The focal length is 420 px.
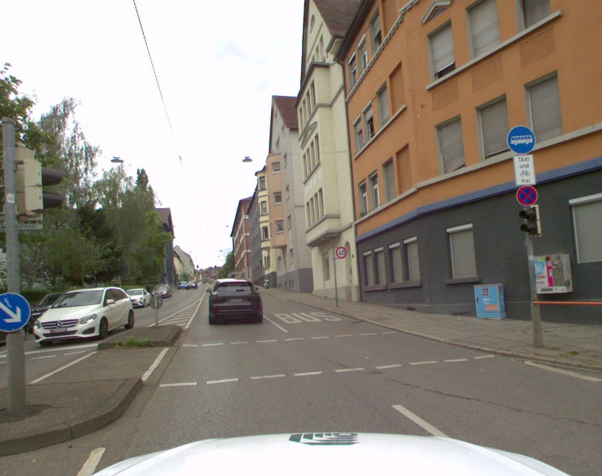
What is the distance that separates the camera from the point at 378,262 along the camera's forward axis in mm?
20157

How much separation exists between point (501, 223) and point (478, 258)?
130 cm

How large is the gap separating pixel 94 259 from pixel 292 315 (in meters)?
22.7

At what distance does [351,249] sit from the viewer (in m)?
23.1

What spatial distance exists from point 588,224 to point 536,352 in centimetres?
510

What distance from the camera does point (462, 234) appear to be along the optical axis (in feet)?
46.0

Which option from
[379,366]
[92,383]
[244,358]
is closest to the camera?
[92,383]

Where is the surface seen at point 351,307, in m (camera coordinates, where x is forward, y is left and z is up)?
(19.19, -2.40, -3.23)

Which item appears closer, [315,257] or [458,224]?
[458,224]

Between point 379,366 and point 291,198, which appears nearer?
point 379,366

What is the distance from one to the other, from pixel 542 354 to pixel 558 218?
526cm

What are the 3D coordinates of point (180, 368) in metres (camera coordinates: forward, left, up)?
(7.51, 2.15, -2.33)

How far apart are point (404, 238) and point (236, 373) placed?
37.4 feet

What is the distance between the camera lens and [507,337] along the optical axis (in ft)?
30.9

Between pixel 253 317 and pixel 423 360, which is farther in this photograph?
pixel 253 317

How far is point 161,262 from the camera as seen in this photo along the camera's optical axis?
2970 inches

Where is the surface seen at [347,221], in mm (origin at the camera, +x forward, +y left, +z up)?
(23471, -2661, 864)

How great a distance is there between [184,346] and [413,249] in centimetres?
1001

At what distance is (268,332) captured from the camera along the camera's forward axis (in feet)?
41.1

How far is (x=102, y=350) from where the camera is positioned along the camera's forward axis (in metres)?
9.80

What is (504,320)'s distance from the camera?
1180 centimetres

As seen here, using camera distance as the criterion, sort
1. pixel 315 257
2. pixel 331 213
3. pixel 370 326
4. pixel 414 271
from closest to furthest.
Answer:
1. pixel 370 326
2. pixel 414 271
3. pixel 331 213
4. pixel 315 257

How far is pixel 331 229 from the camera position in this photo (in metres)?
24.7
